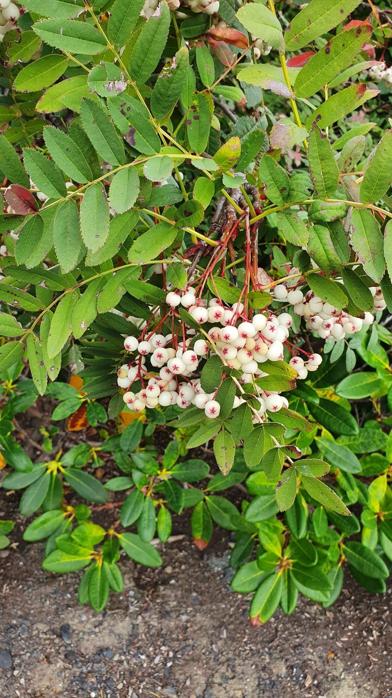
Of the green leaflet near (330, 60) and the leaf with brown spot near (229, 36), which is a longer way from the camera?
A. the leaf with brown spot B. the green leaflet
A
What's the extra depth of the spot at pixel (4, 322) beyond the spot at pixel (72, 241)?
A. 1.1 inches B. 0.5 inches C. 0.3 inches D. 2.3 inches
D
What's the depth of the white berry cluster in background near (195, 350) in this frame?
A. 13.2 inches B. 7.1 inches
A
